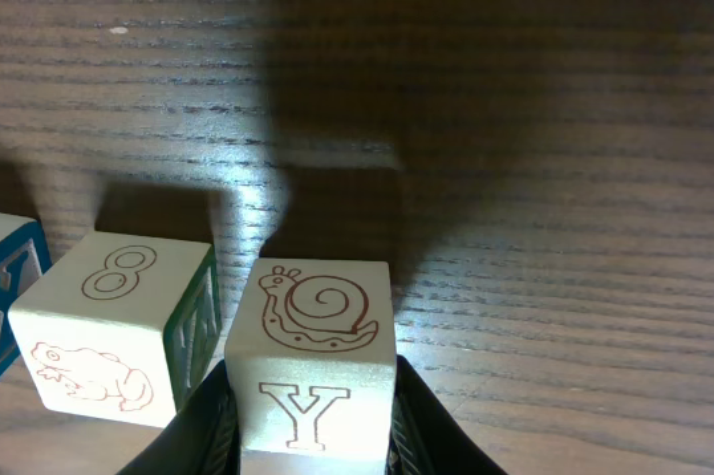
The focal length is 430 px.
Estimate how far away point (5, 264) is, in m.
0.09
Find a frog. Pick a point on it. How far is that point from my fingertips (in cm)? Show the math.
Where the fingertips would meet: pixel (304, 395), depth ≈ 9.5 cm
Frog: pixel (92, 372), depth ≈ 8.3 cm
Forward = object depth - fingertip depth = 8.3 - 9.5 = -1.2 cm
Right of the fingertips ≈ -4.1 cm
Down from the fingertips ≈ -0.9 cm
Distance = √(forward² + right² + down²) = √((-1.2)² + (-4.1)² + (-0.9)²) = 4.4 cm
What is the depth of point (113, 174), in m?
0.09
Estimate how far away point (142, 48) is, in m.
0.08
